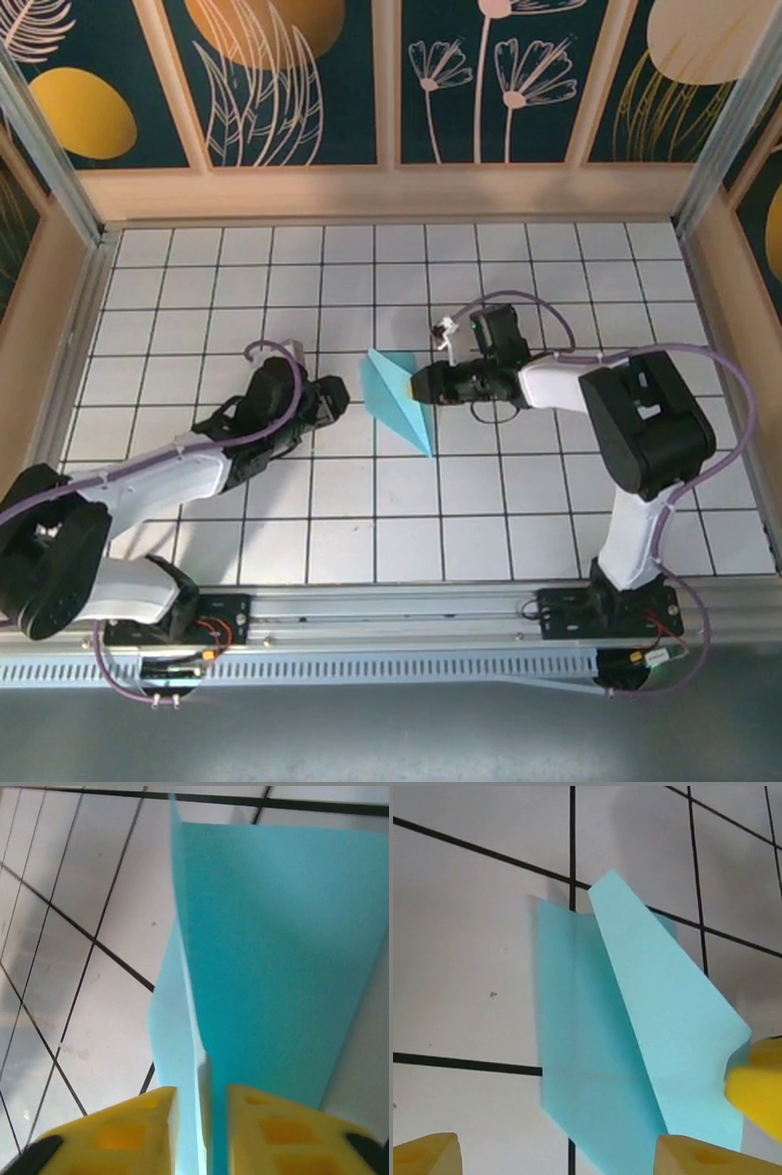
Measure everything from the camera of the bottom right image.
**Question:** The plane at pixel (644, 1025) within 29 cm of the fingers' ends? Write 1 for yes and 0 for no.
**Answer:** 1

